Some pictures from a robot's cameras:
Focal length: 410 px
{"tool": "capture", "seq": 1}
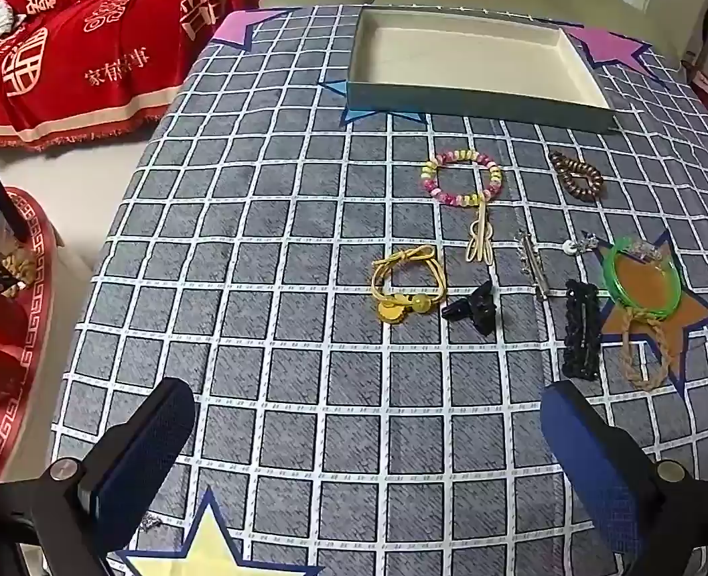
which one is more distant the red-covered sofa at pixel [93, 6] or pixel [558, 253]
red-covered sofa at pixel [93, 6]

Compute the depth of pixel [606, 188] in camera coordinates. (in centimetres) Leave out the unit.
33.6

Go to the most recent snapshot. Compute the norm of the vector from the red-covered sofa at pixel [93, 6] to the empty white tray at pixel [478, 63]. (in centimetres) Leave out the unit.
125.2

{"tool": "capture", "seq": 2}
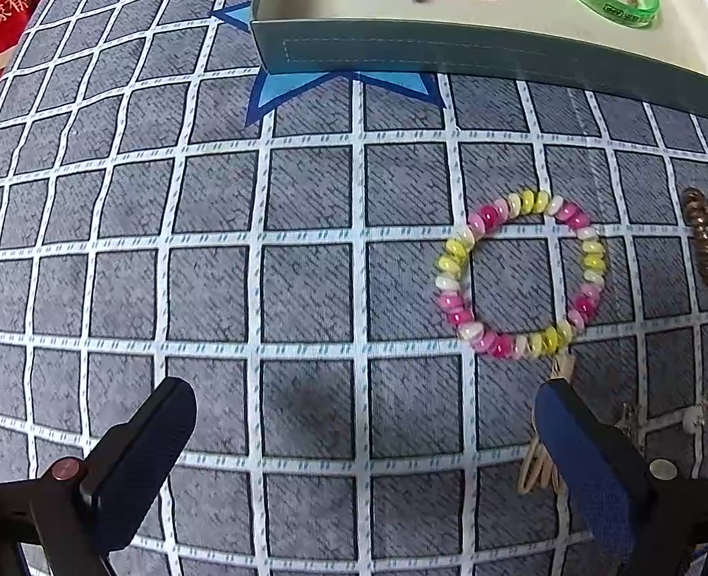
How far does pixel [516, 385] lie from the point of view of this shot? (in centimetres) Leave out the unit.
14.3

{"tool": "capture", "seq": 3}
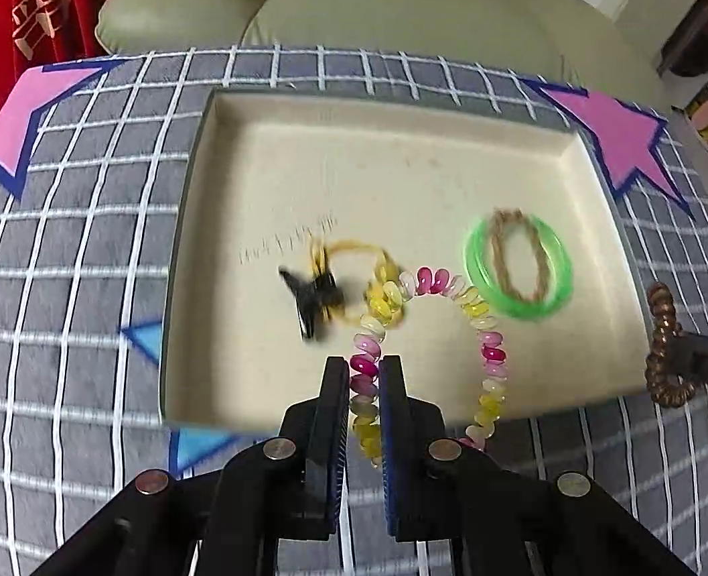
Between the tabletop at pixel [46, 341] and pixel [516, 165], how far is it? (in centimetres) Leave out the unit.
35.2

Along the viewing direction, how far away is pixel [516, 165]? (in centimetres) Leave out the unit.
30.0

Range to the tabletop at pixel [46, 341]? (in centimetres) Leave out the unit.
19.3

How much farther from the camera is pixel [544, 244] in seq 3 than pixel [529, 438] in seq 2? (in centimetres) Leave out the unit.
12.4

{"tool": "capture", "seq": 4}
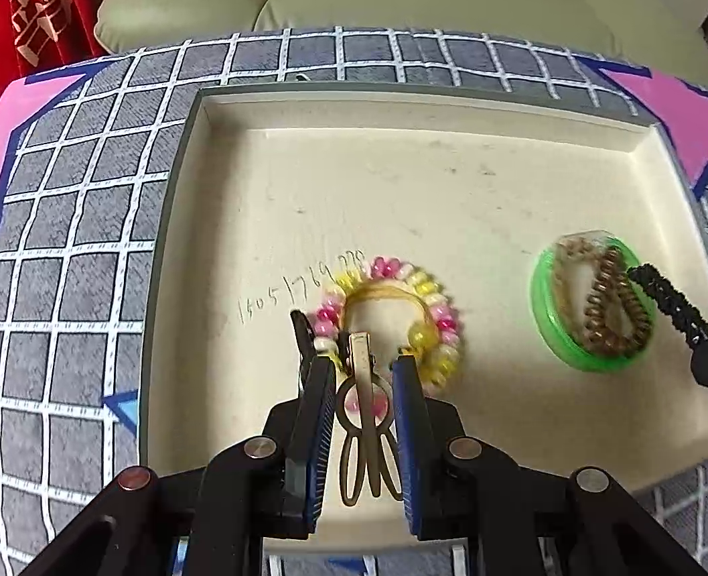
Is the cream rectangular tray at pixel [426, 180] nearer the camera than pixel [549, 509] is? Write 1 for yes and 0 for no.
0

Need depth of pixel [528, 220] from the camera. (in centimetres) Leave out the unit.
20.8

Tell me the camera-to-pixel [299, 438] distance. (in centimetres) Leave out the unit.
8.5

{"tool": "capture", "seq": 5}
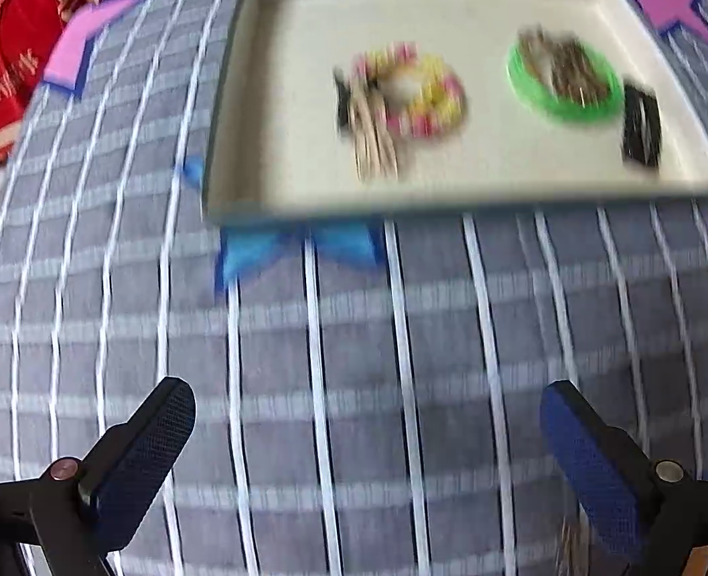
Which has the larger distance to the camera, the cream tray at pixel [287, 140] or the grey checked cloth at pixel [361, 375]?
cream tray

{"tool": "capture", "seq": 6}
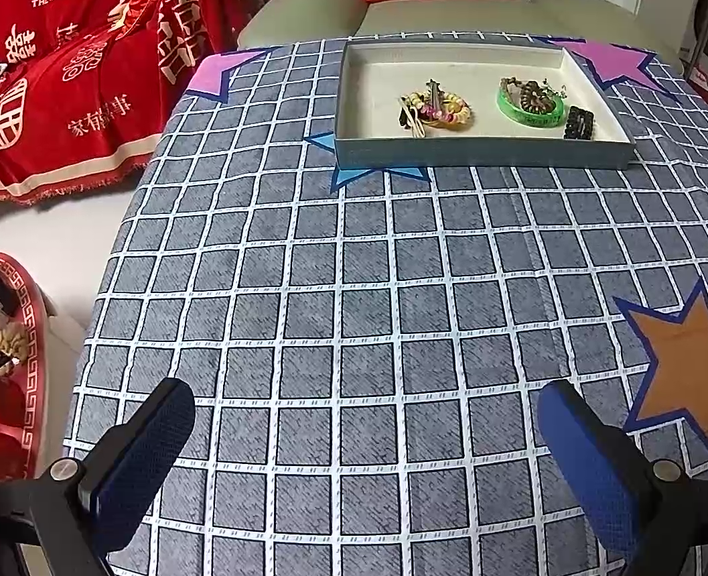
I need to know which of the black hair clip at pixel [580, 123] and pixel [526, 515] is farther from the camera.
black hair clip at pixel [580, 123]

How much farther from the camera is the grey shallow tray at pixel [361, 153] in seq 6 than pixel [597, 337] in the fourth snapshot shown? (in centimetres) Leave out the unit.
17.5

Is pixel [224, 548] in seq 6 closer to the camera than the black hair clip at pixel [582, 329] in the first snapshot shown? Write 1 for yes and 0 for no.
1

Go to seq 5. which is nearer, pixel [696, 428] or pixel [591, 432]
pixel [591, 432]

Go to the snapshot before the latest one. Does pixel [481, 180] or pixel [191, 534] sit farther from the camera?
pixel [481, 180]

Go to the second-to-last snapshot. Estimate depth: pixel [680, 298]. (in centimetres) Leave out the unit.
17.7

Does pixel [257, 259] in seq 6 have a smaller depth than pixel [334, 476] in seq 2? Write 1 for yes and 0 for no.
0

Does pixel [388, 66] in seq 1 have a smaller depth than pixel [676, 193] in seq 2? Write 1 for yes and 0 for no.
0

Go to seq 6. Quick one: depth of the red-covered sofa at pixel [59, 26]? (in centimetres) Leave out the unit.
108.7

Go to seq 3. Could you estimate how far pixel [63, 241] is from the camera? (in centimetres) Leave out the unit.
21.8

